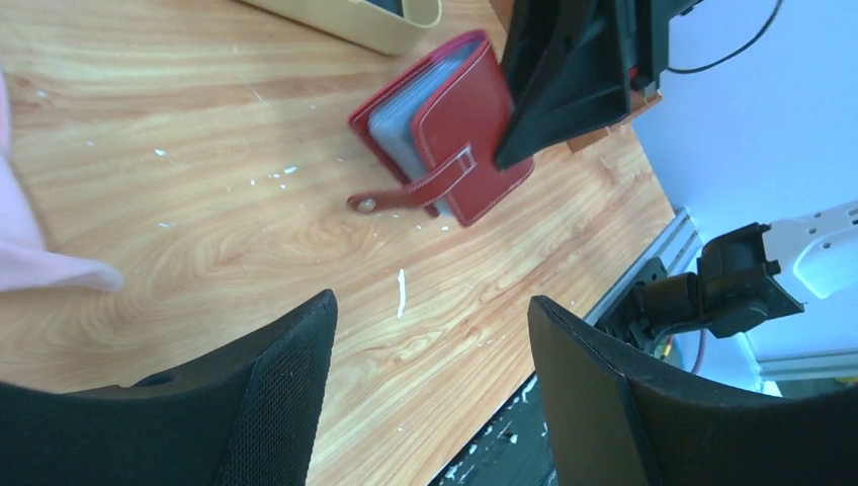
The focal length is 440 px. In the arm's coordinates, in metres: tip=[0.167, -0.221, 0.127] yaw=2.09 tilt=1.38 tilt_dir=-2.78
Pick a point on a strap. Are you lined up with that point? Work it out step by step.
Strap: pixel (418, 194)
Where the gripper would land if lowered vertically: (293, 357)
Gap right in the picture ≈ 0.029 m
Gap up in the picture ≈ 0.080 m
Picture right, in the arm's axes = (cos(yaw), sin(yaw)) = (cos(2.09), sin(2.09)) = (-0.496, 0.868)
Picture up, in the arm's axes = (-sin(yaw), cos(yaw)) = (-0.868, -0.496)
Move = gap right * picture right + gap up * picture up = 0.029 * (-0.496, 0.868) + 0.080 * (-0.868, -0.496) = (-0.084, -0.015) m
Target = tip + move = (0.167, -0.221) + (-0.084, -0.015) = (0.083, -0.236) m
Distance to move = sqrt((-0.084)^2 + (-0.015)^2) = 0.085 m
Lined up (within 0.02 m)? 0.085 >= 0.02, so no
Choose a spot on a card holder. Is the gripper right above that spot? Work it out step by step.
Card holder: pixel (430, 124)
Where the gripper would land if lowered vertically: (293, 357)
Gap right in the picture ≈ 0.016 m
Gap up in the picture ≈ 0.104 m
Picture right, in the arm's axes = (cos(yaw), sin(yaw)) = (cos(2.09), sin(2.09)) = (-0.496, 0.868)
Picture up, in the arm's axes = (-sin(yaw), cos(yaw)) = (-0.868, -0.496)
Move = gap right * picture right + gap up * picture up = 0.016 * (-0.496, 0.868) + 0.104 * (-0.868, -0.496) = (-0.098, -0.038) m
Target = tip + move = (0.167, -0.221) + (-0.098, -0.038) = (0.069, -0.259) m
Distance to move = sqrt((-0.098)^2 + (-0.038)^2) = 0.105 m
Lined up (within 0.02 m)? 0.105 >= 0.02, so no
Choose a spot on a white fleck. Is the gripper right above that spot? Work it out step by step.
White fleck: pixel (401, 277)
Where the gripper would land if lowered vertically: (293, 357)
Gap right in the picture ≈ 0.066 m
Gap up in the picture ≈ 0.064 m
Picture right, in the arm's axes = (cos(yaw), sin(yaw)) = (cos(2.09), sin(2.09)) = (-0.496, 0.868)
Picture up, in the arm's axes = (-sin(yaw), cos(yaw)) = (-0.868, -0.496)
Move = gap right * picture right + gap up * picture up = 0.066 * (-0.496, 0.868) + 0.064 * (-0.868, -0.496) = (-0.088, 0.026) m
Target = tip + move = (0.167, -0.221) + (-0.088, 0.026) = (0.079, -0.195) m
Distance to move = sqrt((-0.088)^2 + 0.026^2) = 0.092 m
Lined up (within 0.02 m)? 0.092 >= 0.02, so no
